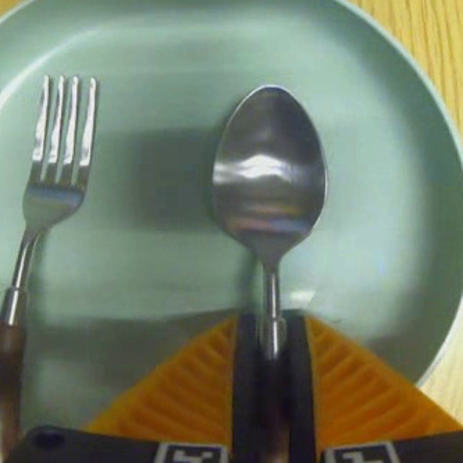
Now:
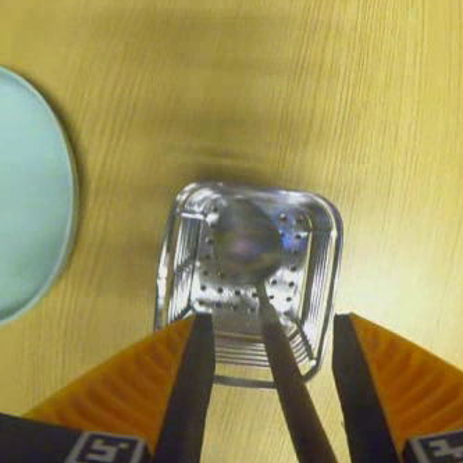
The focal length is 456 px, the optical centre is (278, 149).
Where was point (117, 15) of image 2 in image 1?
out of view
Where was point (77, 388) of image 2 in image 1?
on the gripper
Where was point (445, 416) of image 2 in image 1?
on the gripper
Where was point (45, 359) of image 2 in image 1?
out of view
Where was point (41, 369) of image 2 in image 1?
out of view
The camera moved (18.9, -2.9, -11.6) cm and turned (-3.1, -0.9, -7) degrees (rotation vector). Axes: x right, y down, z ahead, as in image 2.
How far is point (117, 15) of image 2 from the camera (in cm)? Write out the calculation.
In image 1: out of view, so can't triangulate
Estimated depth ≈ 31.6 cm
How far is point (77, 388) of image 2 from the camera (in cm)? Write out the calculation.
In image 1: it moves with the camera, so can't triangulate
Estimated depth ≈ 9.1 cm
